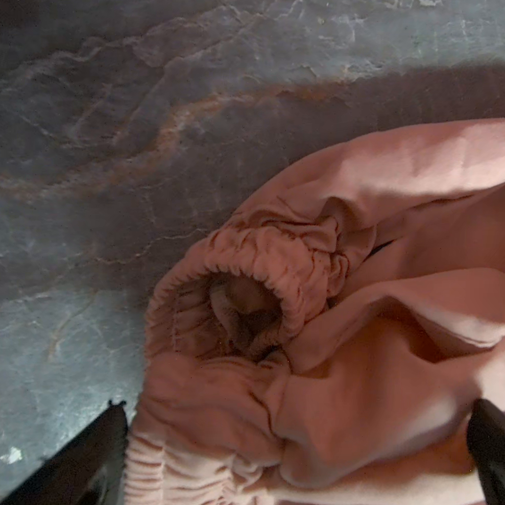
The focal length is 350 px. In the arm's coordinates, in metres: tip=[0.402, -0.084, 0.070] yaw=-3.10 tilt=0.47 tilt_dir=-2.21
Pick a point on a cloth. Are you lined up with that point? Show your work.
Cloth: pixel (420, 230)
Where the gripper would land: (296, 424)
Gap right in the image ≈ 0.061 m
Gap up in the image ≈ 0.045 m
Image right, in the arm's axes = (cos(yaw), sin(yaw)) = (cos(-3.10), sin(-3.10)) = (-0.999, -0.042)
Image up, in the arm's axes = (-sin(yaw), cos(yaw)) = (0.042, -0.999)
Move = gap right × image right + gap up × image up = 0.061 × (-0.999, -0.042) + 0.045 × (0.042, -0.999) = (-0.059, -0.048) m
Target = tip + move = (0.402, -0.084) + (-0.059, -0.048) = (0.343, -0.132) m
Length of the move = √((-0.059)² + (-0.048)²) = 0.076 m
Lined up (within 0.02 m)? 0.076 ≥ 0.02, so no
